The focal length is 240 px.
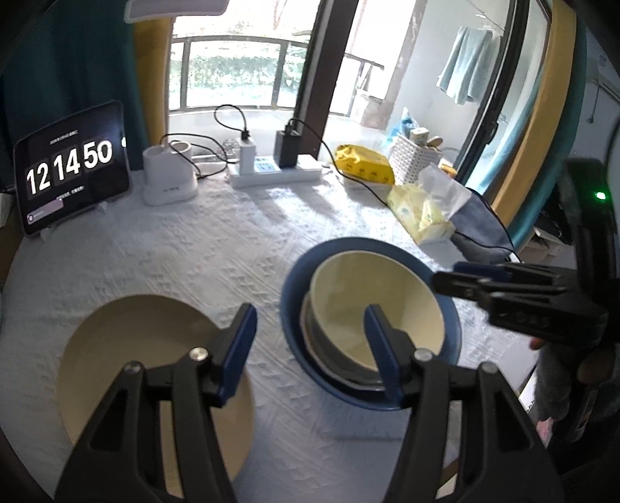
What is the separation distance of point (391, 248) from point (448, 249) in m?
0.237

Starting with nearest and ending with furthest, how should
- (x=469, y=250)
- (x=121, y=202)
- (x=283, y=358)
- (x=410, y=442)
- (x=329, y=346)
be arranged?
(x=410, y=442), (x=329, y=346), (x=283, y=358), (x=121, y=202), (x=469, y=250)

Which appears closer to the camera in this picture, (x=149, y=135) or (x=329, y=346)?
(x=329, y=346)

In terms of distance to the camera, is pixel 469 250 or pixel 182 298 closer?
pixel 182 298

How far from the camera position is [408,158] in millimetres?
487

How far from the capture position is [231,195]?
38.0cm

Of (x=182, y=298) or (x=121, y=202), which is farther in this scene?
(x=121, y=202)

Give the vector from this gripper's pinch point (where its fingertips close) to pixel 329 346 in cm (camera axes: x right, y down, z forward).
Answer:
(1.4, 2.6, 1.1)

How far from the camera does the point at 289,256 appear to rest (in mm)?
312

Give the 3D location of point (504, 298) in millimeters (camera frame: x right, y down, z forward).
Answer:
(104, 26, 91)

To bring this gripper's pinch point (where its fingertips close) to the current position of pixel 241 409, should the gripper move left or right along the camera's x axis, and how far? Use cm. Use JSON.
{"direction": "left", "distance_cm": 4.9}

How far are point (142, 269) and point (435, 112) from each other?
2588 millimetres

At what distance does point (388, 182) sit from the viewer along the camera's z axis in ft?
1.532

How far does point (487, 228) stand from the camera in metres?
0.417

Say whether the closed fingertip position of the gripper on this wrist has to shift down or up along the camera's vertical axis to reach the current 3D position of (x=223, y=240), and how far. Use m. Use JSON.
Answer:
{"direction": "up", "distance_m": 0.048}

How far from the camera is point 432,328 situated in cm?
17.5

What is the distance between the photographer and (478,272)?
0.167 m

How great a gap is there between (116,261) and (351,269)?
0.291m

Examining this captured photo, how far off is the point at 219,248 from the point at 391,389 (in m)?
0.273

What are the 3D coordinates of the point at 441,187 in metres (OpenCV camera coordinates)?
(0.253, -0.118, 0.388)

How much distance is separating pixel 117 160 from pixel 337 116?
6.624ft

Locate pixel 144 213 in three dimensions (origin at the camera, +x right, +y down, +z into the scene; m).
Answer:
(-0.257, -0.057, 0.306)

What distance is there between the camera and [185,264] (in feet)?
0.871

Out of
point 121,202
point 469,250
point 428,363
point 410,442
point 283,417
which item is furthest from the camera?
point 469,250

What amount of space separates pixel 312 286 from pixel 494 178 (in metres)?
1.163

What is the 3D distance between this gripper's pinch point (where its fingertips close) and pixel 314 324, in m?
0.031

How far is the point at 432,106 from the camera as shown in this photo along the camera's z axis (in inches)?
72.51
